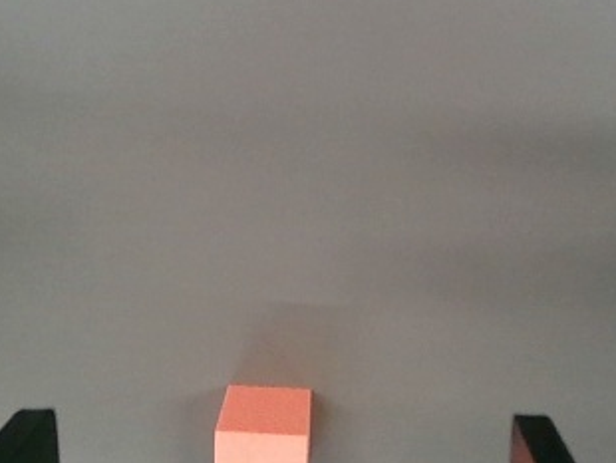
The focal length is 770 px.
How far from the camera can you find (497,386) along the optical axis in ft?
1.819

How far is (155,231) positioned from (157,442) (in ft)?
0.534

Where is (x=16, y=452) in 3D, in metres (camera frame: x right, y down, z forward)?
(-0.050, 0.037, 0.138)

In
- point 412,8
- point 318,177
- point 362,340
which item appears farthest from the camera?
point 362,340

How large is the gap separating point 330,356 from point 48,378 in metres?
0.201

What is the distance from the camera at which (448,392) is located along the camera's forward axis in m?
0.558

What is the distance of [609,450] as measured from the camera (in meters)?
0.569

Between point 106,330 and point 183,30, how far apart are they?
0.217 metres

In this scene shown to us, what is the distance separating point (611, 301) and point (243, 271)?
0.833 ft

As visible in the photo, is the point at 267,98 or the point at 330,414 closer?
the point at 267,98

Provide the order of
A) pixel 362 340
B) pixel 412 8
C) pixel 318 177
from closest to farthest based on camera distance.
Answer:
pixel 412 8 → pixel 318 177 → pixel 362 340

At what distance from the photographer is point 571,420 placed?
561 mm

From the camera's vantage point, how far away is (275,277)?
533mm

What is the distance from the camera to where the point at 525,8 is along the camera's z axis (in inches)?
18.29

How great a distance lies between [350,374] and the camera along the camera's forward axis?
1.825 ft

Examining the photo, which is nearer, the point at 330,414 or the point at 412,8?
the point at 412,8

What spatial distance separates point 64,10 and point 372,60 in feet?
0.643

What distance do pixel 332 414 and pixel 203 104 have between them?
24.0 cm

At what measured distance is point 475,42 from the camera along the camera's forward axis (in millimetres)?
473

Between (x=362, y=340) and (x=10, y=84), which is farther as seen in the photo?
(x=362, y=340)

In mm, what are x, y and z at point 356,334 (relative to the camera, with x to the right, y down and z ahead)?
(34, 71, 545)

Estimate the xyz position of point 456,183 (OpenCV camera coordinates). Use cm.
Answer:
(9.8, -3.2, 50.5)

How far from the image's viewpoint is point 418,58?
1.568 feet
